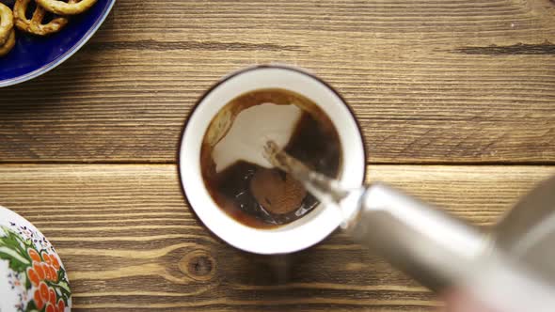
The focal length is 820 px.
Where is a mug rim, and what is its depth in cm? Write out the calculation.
Location: (210, 118)
Opposite edges: (208, 231), (319, 79)
Apparent size = √((319 - 208)² + (231 - 79)²) = 188 px
Real size ≈ 8.6 cm
Depth = focal length · real size / apparent size = 820 · 8.6 / 188 = 37.5 cm
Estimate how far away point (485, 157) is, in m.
0.416
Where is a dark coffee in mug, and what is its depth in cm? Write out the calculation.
Location: (259, 180)
Opposite edges: (225, 210), (313, 103)
Apparent size = √((313 - 225)² + (210 - 103)²) = 139 px
Real size ≈ 6.7 cm
Depth = focal length · real size / apparent size = 820 · 6.7 / 139 = 39.5 cm
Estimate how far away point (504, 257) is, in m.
0.299
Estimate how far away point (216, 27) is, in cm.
41.4
